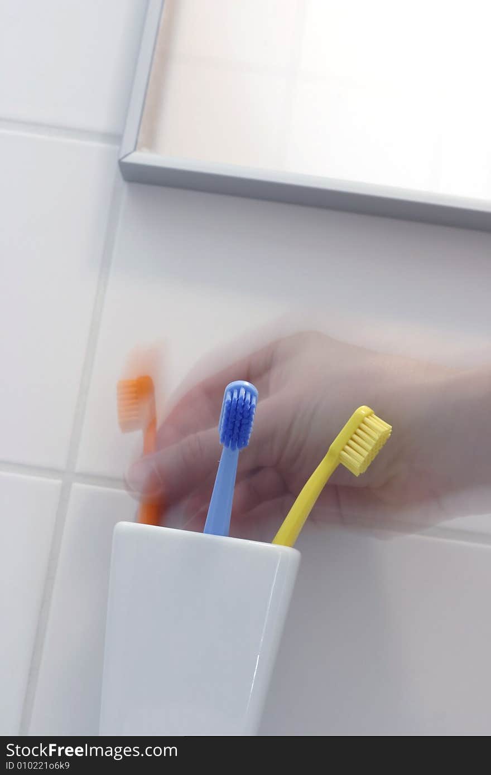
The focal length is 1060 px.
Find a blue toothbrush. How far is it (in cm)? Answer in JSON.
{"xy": [230, 453], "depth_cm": 42.2}
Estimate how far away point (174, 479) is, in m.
0.489
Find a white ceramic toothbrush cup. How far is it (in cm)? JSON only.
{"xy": [192, 631], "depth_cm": 42.3}
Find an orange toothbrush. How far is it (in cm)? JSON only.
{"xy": [141, 421], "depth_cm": 49.9}
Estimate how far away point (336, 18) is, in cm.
55.0
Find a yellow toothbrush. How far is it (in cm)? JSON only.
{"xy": [340, 451], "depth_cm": 43.9}
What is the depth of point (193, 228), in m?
0.529
